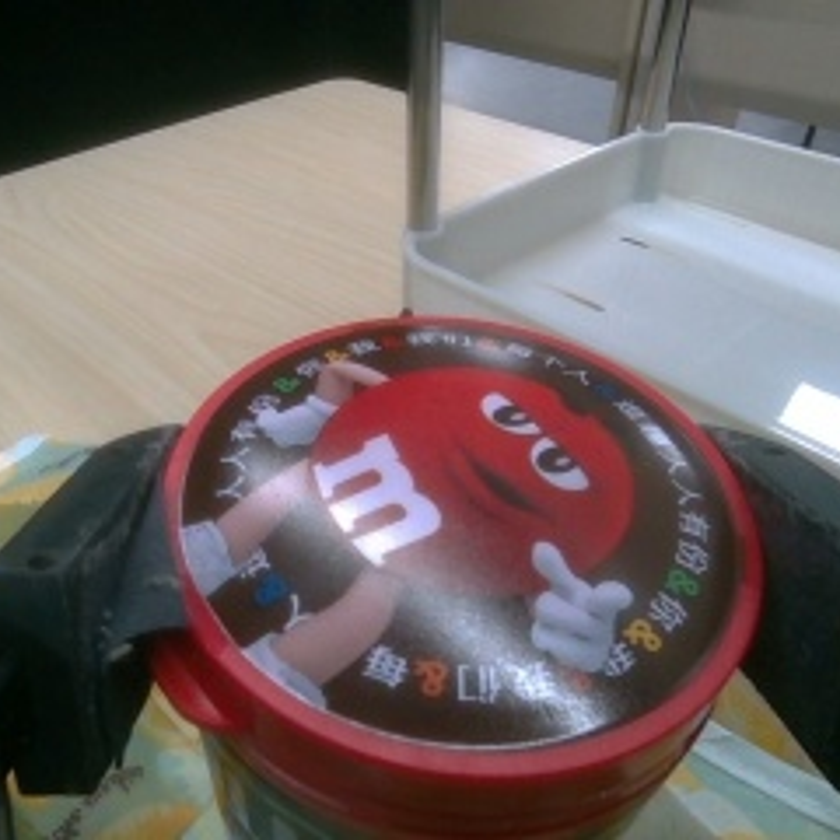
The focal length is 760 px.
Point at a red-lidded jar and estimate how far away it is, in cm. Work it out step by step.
Location: (467, 551)
Edge pixels: (184, 575), (762, 582)
Size in pixels = √((762 − 184)² + (582 − 575)²) = 578 px
Physical size ≈ 5.7 cm
Depth = focal length × physical size ÷ size in pixels = 760 × 5.7 ÷ 578 = 7.5 cm
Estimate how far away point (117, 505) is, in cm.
7.5
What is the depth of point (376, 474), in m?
0.082
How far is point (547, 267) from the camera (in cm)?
35.5
